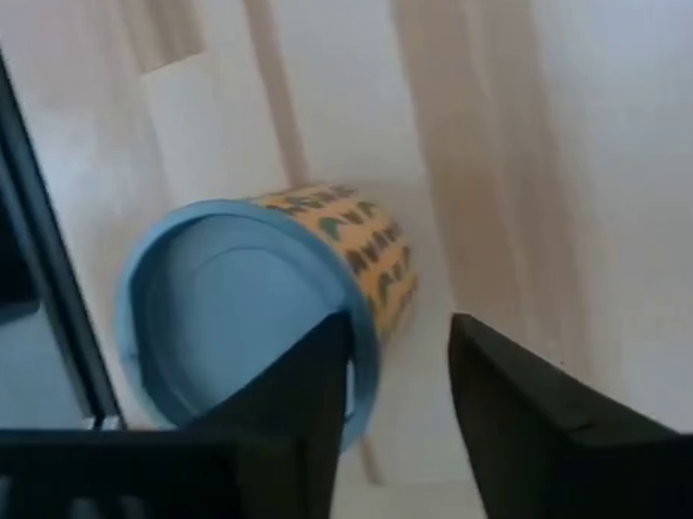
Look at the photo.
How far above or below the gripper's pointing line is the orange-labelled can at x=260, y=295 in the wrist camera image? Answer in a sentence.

Viewed through the wrist-mounted camera, the orange-labelled can at x=260, y=295 is displaced vertically from the gripper's boresight by 1.2 cm up.

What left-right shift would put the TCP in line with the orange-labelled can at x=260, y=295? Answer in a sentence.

To be in line with the orange-labelled can at x=260, y=295, the fingertips should slide 3.1 cm left.

